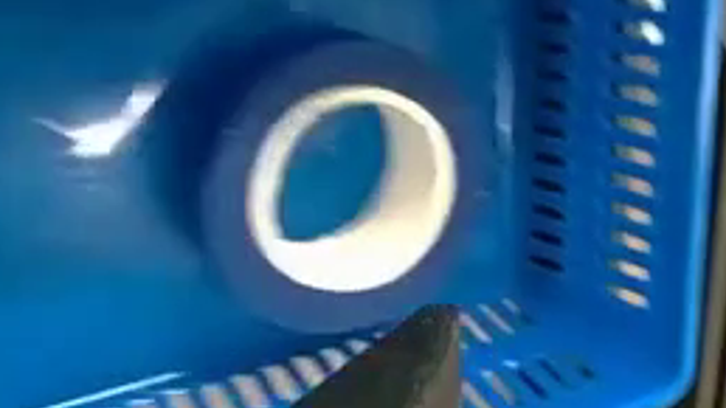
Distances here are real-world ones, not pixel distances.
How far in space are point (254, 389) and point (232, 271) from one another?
1.26 inches

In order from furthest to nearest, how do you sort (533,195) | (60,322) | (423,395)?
(533,195) → (60,322) → (423,395)

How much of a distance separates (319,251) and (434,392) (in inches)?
4.59

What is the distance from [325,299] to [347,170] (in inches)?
1.36

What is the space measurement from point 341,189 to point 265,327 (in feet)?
0.115

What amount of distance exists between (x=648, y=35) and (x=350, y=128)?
7.0 cm

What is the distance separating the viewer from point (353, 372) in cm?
8.7

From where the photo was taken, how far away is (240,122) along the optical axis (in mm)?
172

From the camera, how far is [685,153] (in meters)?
0.192

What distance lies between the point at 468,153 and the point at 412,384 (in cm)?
12.4

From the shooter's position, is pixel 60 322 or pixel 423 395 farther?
pixel 60 322

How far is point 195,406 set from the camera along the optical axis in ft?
0.640

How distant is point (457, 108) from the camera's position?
0.640 feet

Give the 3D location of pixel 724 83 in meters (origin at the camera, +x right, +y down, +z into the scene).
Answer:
(0.095, -0.032, 0.227)

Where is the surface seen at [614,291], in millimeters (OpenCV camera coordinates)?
(61, 21, 214)

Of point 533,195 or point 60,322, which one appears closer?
point 60,322

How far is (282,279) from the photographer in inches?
7.33

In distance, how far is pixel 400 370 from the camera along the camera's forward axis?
0.284 ft

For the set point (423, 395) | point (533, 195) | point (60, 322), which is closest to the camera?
point (423, 395)

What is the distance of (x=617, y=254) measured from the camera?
0.211 m

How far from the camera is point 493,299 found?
0.235 metres

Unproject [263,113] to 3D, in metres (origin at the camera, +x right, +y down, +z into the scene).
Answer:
(-0.017, -0.017, 0.173)
